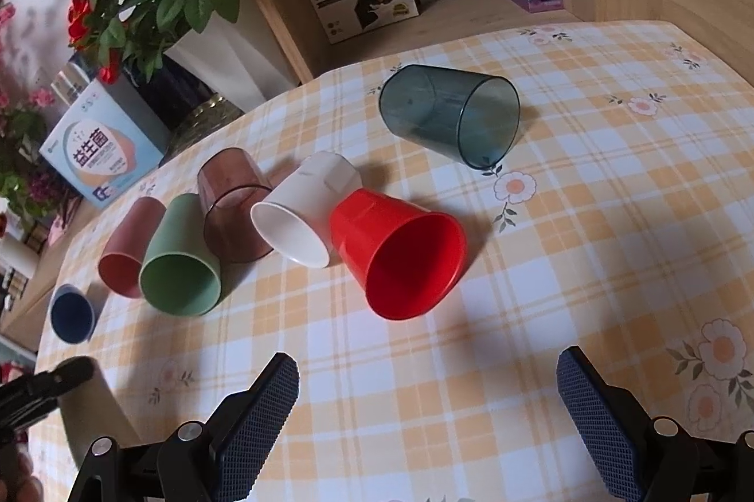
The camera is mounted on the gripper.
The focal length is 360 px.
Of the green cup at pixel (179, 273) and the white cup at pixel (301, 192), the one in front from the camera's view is the white cup.
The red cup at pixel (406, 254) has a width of 5.9 centimetres.
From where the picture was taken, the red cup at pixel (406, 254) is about 21.3 centimetres away.
